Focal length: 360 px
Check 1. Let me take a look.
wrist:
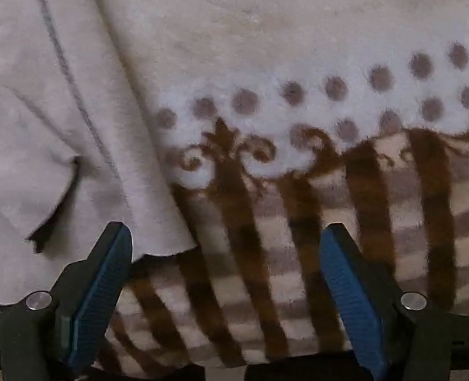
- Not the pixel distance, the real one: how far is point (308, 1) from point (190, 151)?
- Looks like 7.1 cm.
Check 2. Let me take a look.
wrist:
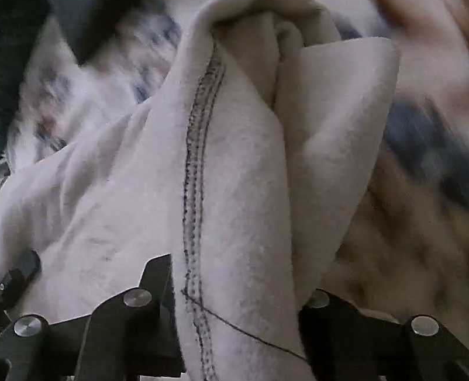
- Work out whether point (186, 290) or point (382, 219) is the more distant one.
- Point (382, 219) is the farther one.
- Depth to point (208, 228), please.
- Depth: 7.6 cm.
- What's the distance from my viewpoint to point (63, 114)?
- I'd estimate 56.0 cm.
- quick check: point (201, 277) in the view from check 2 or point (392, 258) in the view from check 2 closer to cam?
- The closer one is point (201, 277) in the view from check 2.
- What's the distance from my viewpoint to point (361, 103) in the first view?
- 12.0 cm from the camera.
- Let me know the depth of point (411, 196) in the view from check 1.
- The depth is 12.9 cm.
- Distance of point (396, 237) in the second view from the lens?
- Its depth is about 20.2 cm.
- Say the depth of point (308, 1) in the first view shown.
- 11.1 cm from the camera.
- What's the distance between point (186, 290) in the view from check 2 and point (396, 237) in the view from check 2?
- It comes to 16.7 cm.
